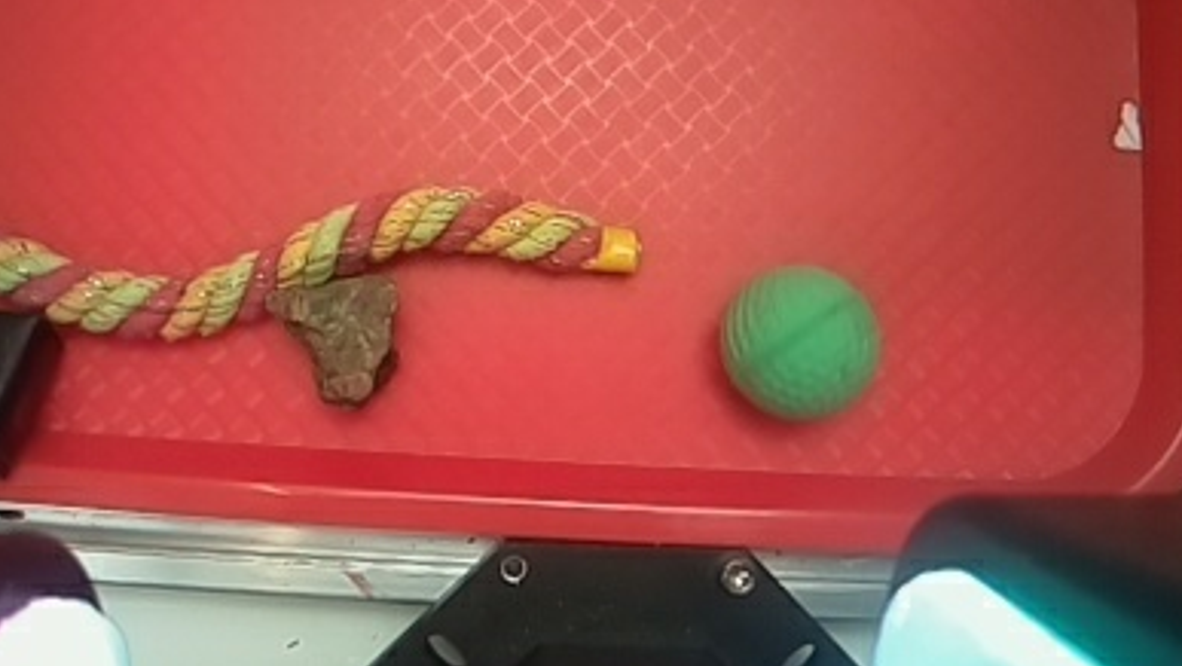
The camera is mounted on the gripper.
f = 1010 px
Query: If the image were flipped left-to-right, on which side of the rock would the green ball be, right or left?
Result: left
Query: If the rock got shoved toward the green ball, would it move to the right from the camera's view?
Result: yes
